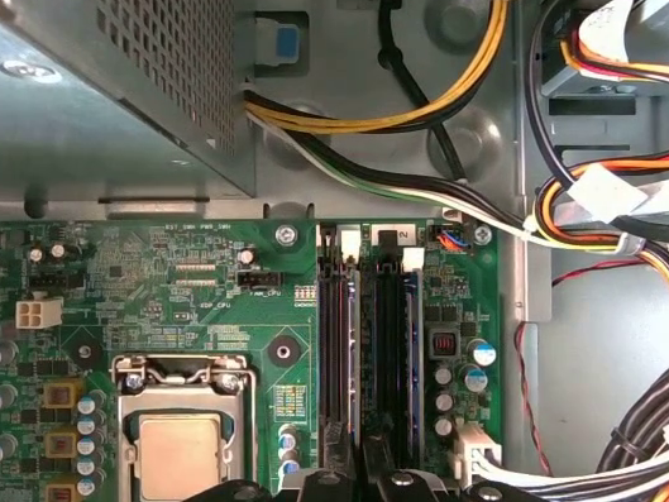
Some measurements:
the CPU socket seen at (181,445) depth value: 18.0cm
the white latch clips seen at (349,242) distance to camera: 16.9cm
distance camera to the motherboard seen at (176,306): 18.6cm
the point at (219,328) distance from the motherboard seen at (176,306): 1.8cm
depth at the point at (22,330): 18.5cm
camera range to the point at (17,263): 18.6cm
measured distance the CPU socket seen at (181,445) to the white latch clips seen at (349,242): 9.6cm
